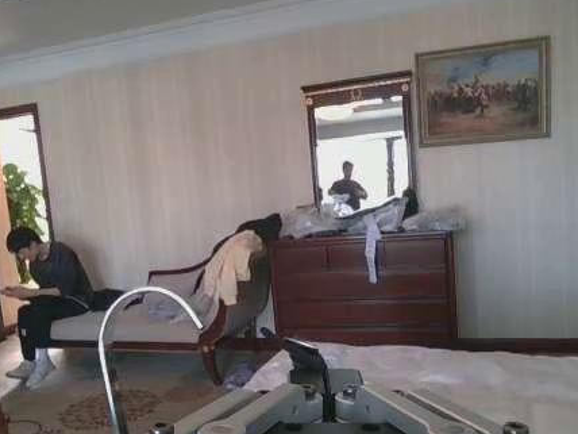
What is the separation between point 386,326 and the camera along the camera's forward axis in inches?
128.30

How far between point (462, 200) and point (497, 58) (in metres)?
0.92

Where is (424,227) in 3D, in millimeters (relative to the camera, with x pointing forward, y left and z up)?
(3185, -818, -68)

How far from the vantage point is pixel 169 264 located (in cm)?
430.0

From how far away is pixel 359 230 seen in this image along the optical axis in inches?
130.32

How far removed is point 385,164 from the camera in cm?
364.3

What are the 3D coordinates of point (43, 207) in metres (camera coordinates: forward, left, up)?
(4.771, 2.202, 0.081)

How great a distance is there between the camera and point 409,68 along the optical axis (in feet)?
11.79

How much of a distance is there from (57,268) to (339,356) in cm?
285.5

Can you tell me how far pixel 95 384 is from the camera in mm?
3474

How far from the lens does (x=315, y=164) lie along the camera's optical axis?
3780 millimetres

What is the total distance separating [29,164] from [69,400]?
2699 mm

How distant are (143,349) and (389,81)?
2.45 meters

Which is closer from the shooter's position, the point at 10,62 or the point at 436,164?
the point at 436,164

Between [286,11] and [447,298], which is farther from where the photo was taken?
[286,11]

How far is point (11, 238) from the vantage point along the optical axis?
147.50 inches

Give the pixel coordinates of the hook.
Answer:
(104, 348)

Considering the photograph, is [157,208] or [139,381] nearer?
[139,381]
